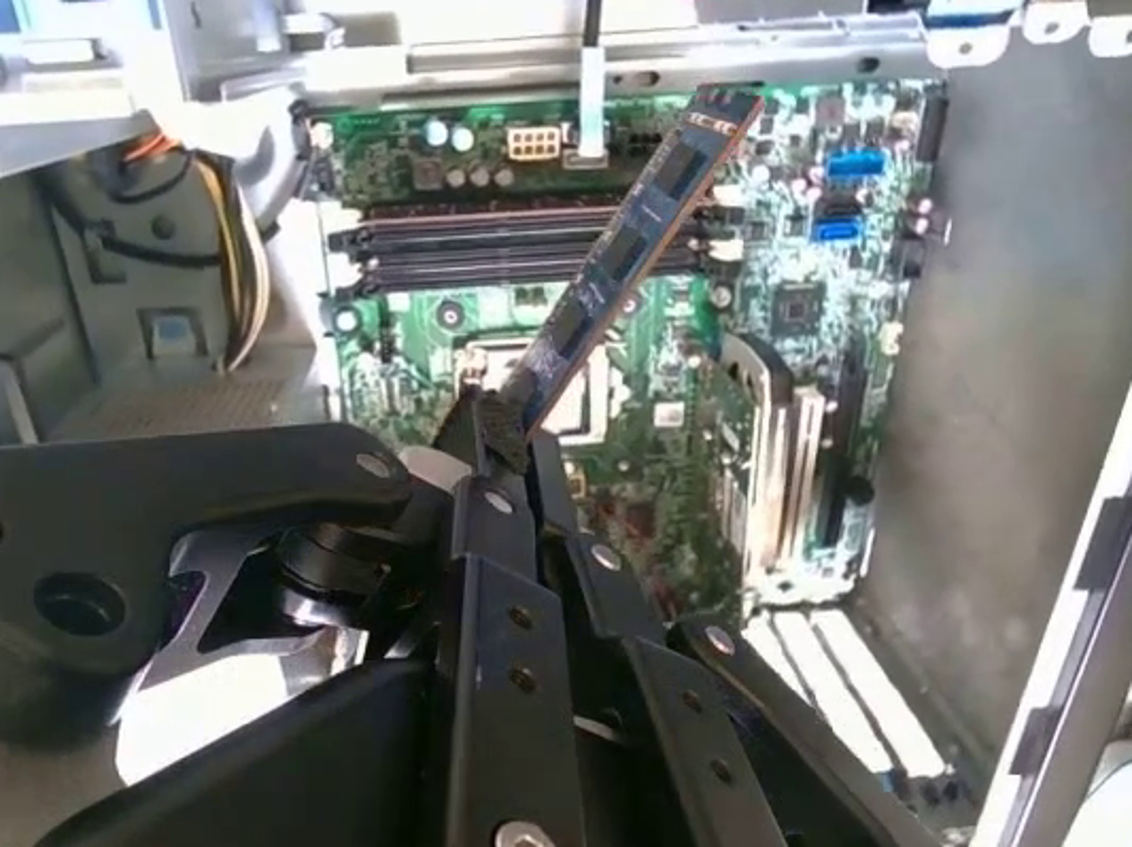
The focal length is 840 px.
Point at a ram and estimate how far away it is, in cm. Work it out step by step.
Pixel: (627, 249)
Edge pixels: (512, 429), (735, 88)
Span in pixels = √((735 − 512)² + (429 − 88)²) = 407 px
Real span ≈ 7.0 cm
Depth = focal length × real span / span in pixels = 840 × 7.0 / 407 = 14.4 cm
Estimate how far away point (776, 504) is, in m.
0.324
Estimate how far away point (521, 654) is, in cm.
8.6
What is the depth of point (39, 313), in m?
0.324
